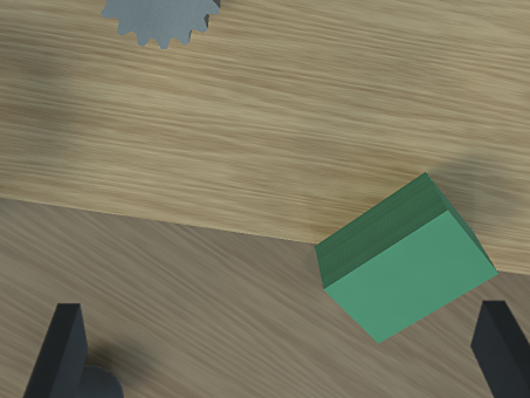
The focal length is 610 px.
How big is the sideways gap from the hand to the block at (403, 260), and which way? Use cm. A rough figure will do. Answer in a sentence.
Lining my fingers up with the block at (403, 260) takes a sideways move of 7 centimetres to the right.

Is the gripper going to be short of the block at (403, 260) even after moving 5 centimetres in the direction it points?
Yes.

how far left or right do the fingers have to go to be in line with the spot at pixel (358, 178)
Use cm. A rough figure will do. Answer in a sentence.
The side offset from the fingertips to the spot at pixel (358, 178) works out to 5 centimetres to the right.

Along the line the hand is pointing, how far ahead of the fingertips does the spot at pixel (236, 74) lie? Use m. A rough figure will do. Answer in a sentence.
Along the gripper's pointing direction, the spot at pixel (236, 74) lies ahead of the fingertips by 0.15 metres.

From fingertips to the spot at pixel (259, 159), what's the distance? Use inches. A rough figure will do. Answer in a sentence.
The gap between the jaw tips and the spot at pixel (259, 159) is about 6 inches.

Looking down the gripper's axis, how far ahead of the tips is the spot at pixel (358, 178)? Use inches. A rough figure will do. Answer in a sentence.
The spot at pixel (358, 178) lies ahead of the gripper tips, along the gripper axis, by 6 inches.

